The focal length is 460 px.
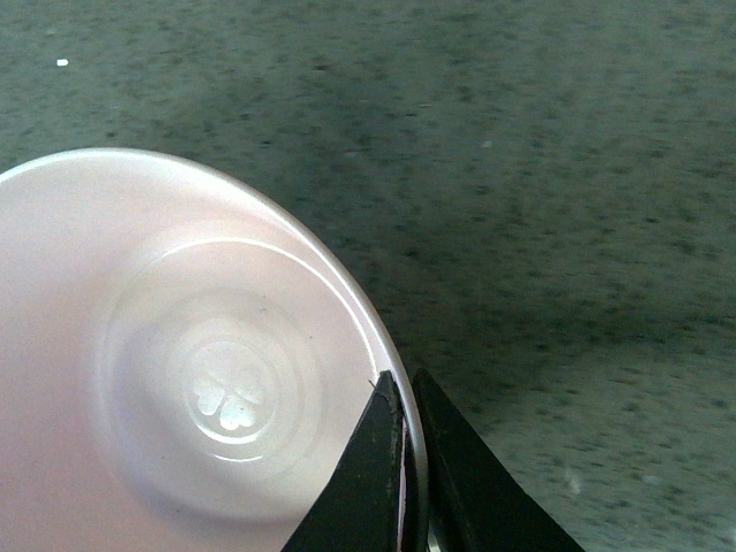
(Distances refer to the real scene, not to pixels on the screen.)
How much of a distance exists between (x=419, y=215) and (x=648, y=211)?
0.205ft

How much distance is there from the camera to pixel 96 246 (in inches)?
4.87

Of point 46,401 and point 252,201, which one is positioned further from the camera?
point 46,401

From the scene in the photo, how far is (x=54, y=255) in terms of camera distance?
0.397 feet

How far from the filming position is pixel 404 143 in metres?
0.143

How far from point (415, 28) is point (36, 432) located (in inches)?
6.62

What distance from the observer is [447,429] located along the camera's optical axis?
3.07 inches

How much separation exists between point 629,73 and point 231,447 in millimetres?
155

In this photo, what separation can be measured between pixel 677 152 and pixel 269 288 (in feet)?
0.384

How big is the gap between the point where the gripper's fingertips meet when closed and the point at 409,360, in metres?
0.036

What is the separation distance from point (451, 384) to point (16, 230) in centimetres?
11.9

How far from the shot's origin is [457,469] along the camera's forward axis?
2.73 inches

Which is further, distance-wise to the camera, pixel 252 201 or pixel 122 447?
pixel 122 447

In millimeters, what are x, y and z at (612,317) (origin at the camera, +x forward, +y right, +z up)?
(123, 66, -10)

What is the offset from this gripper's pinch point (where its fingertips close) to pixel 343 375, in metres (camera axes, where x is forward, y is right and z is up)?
(0.025, -0.015, -0.003)

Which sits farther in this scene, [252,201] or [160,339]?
[160,339]

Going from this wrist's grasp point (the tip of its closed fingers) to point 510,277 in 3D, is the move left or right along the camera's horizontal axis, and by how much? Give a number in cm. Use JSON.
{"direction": "right", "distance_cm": 3.3}

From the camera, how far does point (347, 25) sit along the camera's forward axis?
15.3cm

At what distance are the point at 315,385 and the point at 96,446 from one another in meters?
0.071

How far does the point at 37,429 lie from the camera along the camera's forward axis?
0.430 ft

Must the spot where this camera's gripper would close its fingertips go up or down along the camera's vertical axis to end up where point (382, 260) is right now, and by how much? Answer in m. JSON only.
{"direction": "up", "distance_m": 0.029}

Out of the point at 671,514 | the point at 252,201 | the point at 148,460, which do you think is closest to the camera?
the point at 252,201

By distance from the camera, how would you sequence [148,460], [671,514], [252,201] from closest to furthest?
[252,201]
[671,514]
[148,460]

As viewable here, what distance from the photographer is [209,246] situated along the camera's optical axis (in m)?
0.128

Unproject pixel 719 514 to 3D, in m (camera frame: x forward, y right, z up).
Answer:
(0.113, 0.087, -0.058)

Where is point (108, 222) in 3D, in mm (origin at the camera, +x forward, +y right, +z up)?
(118, -67, 15)

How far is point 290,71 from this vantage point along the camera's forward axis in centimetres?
15.7
